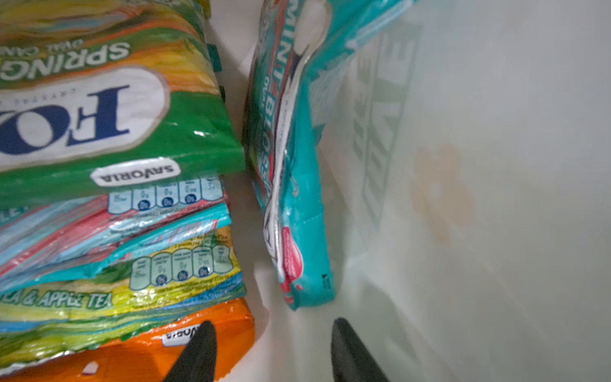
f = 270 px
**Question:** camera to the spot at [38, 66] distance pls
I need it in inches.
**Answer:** 3.8 inches

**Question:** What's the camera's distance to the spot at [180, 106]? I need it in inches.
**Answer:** 4.0 inches

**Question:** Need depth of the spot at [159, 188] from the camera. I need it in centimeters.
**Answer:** 11.1 centimeters

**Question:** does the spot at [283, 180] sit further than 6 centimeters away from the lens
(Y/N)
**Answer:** Y

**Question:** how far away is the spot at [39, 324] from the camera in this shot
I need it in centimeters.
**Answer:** 11.2 centimeters

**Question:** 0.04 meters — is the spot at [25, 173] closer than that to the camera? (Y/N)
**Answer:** N

